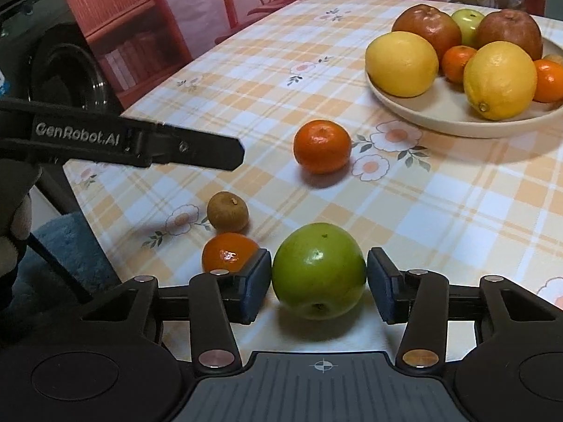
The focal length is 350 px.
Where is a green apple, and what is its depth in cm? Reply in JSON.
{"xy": [319, 272], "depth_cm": 12.8}
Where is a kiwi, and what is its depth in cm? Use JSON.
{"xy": [227, 210], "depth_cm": 21.6}
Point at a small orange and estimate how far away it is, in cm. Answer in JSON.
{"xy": [228, 253], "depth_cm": 17.8}
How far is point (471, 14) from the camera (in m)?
0.30
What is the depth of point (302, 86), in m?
0.36
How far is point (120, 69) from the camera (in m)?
0.67
